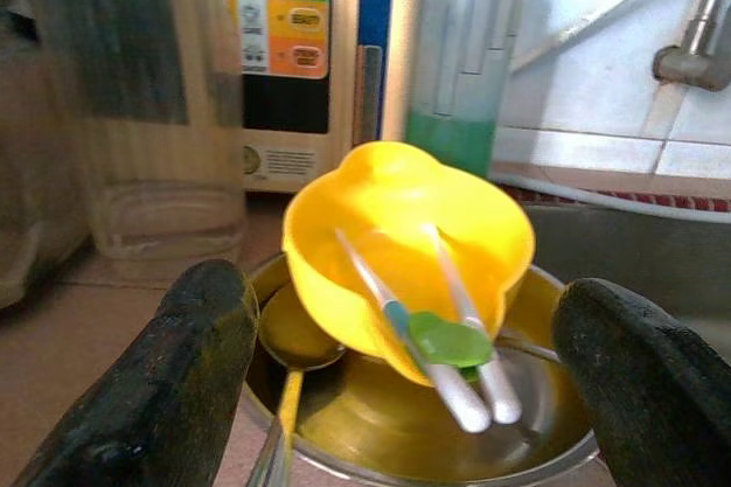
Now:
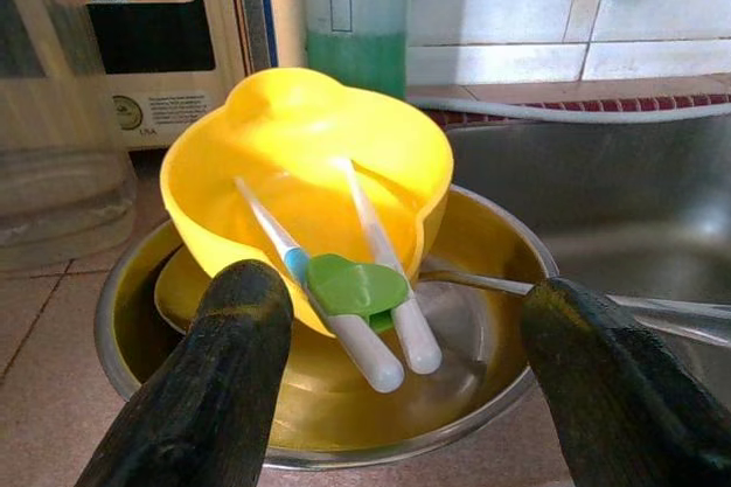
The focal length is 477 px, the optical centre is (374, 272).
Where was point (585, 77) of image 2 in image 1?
[658, 172]
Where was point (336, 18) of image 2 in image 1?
[439, 104]
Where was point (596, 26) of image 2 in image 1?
[674, 126]
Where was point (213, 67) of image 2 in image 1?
[326, 131]
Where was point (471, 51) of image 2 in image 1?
[549, 136]
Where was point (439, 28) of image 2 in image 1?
[522, 113]
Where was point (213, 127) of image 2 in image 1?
[328, 185]
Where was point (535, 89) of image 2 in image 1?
[607, 177]
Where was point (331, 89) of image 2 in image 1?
[429, 165]
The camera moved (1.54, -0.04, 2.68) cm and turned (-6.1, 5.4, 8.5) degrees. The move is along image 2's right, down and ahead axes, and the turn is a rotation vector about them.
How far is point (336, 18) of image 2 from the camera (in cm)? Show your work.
Same point in image 1: (439, 104)
Lens distortion: small
Without the rotation = (439, 104) rotated by (6.1, -5.4, -8.5) degrees = (365, 41)
Parallax in x = 365 - 336 = 29 px
Pixels from centre = 365 - 374 = -9 px
Depth = (focal length * move right - pixels from centre * move ahead) / parallax = (477 * 1.54 - (-9) * 2.68) / 29 = (734.58 - (-24.12)) / 29 = 758.7 / 29 = 26.2 cm
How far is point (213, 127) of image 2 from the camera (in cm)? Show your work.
Same point in image 1: (328, 185)
Lens distortion: small
Without the rotation = (328, 185) rotated by (6.1, -5.4, -8.5) degrees = (264, 141)
Parallax in x = 264 - 213 = 51 px
Pixels from centre = 264 - 374 = -110 px
Depth = (focal length * move right - pixels from centre * move ahead) / parallax = (477 * 1.54 - (-110) * 2.68) / 51 = (734.58 - (-294.8)) / 51 = 1029.38 / 51 = 20.2 cm
